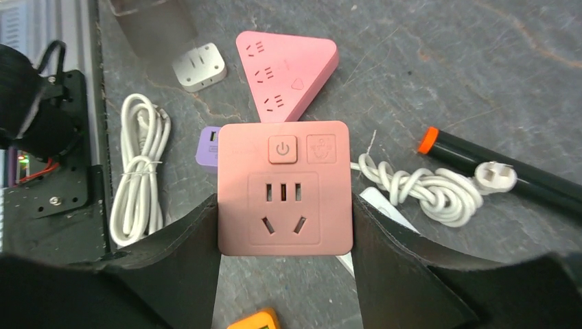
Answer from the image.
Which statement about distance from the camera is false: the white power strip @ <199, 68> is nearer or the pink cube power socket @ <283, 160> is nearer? The white power strip is nearer.
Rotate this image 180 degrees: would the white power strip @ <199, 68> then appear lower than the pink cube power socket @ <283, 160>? Yes.
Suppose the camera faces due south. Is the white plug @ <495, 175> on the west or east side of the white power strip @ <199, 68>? West.
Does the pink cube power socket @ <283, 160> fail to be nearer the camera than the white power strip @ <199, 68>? No.
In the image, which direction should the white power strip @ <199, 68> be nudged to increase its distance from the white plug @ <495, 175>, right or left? Left.
